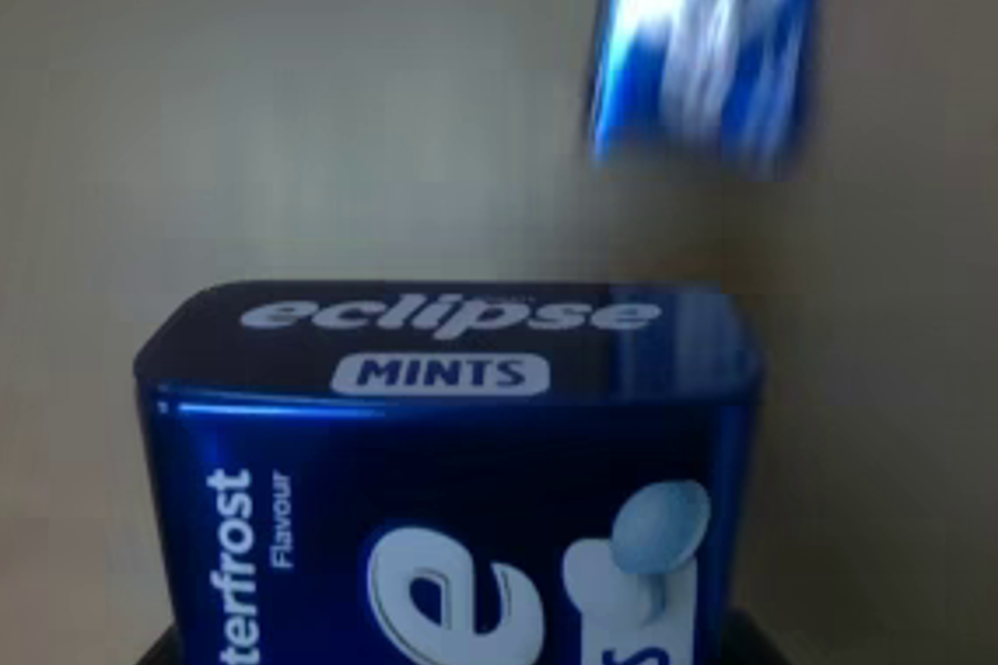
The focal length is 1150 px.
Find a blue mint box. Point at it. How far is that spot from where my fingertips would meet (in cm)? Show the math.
Where the fingertips would meet: pixel (494, 615), depth ≈ 9.9 cm
Blue mint box: pixel (446, 449), depth ≈ 6.3 cm
Forward = object depth - fingertip depth = 6.3 - 9.9 = -3.6 cm
Right of the fingertips ≈ -0.3 cm
Down from the fingertips ≈ -2.0 cm
Total distance = sqrt(forward^2 + right^2 + down^2) = sqrt((-3.6)^2 + (-0.3)^2 + (-2.0)^2) = 4.1 cm
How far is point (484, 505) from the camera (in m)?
0.064
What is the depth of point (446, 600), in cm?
6.6
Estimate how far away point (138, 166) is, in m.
0.219
